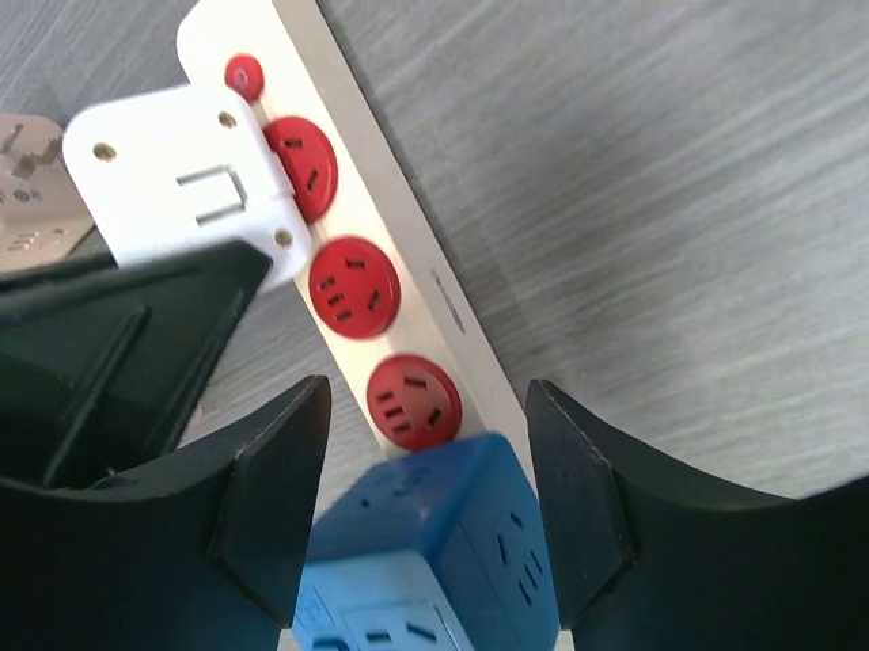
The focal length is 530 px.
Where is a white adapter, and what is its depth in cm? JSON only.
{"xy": [177, 172], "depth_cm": 15.3}
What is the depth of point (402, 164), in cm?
19.6
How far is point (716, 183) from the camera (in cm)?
15.6
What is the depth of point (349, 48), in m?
0.193
